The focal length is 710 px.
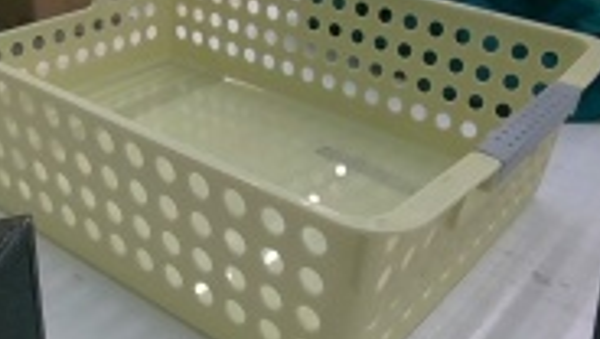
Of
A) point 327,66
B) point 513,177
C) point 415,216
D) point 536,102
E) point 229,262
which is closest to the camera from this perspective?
point 415,216

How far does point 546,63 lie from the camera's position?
1.195 ft

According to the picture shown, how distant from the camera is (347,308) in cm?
21.9

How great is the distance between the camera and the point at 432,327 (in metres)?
0.291

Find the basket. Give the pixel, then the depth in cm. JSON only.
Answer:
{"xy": [242, 138], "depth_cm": 41.4}

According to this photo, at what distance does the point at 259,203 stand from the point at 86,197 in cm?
9.5

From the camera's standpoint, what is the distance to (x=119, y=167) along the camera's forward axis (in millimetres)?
258

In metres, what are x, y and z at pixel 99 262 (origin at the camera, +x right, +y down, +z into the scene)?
(-0.086, 0.040, 0.297)

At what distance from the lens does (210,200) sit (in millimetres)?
234

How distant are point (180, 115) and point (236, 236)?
0.213 metres

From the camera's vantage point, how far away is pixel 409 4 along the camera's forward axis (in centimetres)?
39.3

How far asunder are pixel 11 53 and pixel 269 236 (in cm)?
24.6

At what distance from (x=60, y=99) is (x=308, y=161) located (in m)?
0.168

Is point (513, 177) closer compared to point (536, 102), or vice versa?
point (536, 102)

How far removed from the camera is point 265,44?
1.477 feet

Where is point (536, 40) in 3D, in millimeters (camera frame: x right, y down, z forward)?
(115, -62, 360)

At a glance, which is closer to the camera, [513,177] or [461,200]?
[461,200]

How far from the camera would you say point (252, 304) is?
0.805 ft
